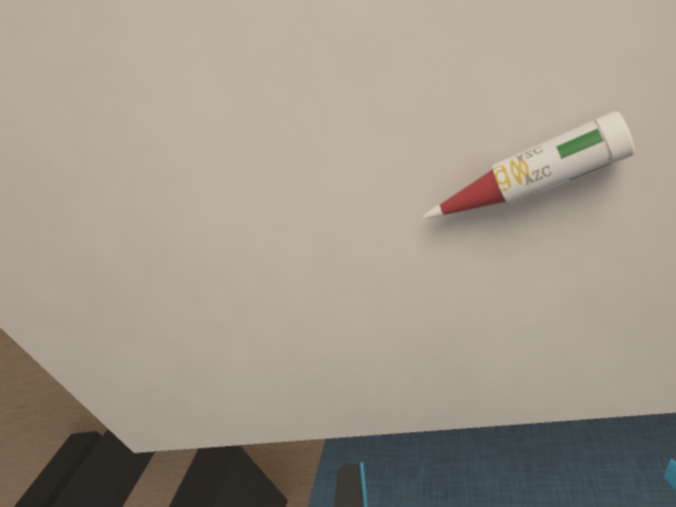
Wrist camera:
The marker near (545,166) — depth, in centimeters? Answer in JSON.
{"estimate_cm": 17.4}
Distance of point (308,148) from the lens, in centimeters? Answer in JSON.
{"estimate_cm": 21.2}
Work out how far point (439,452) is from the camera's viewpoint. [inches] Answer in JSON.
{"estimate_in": 26.3}
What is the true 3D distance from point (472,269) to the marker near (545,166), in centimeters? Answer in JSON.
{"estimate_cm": 7.2}
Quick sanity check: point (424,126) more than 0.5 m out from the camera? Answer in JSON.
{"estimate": false}
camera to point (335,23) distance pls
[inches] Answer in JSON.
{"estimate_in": 7.0}
